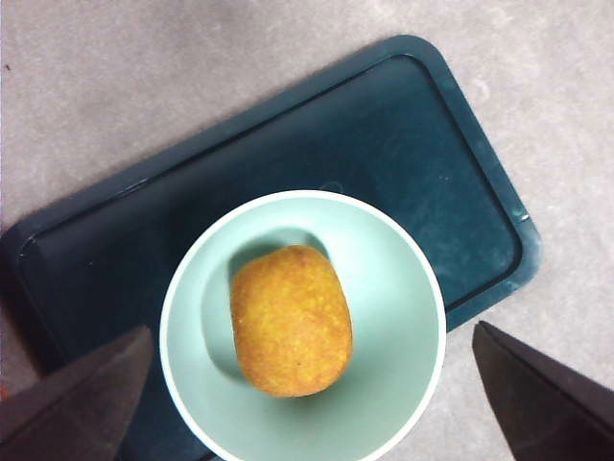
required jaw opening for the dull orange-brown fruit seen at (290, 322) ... 56 millimetres
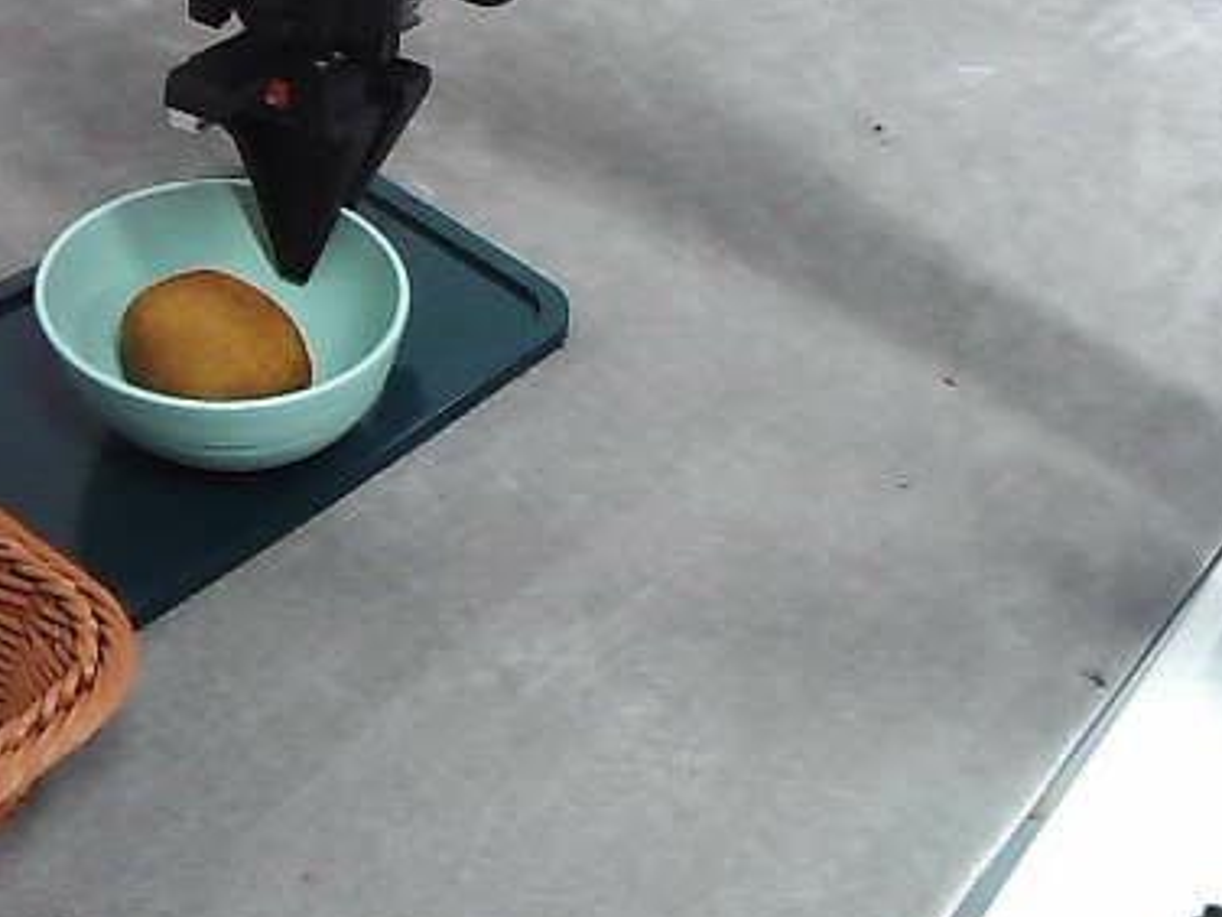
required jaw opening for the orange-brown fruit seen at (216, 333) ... 60 millimetres
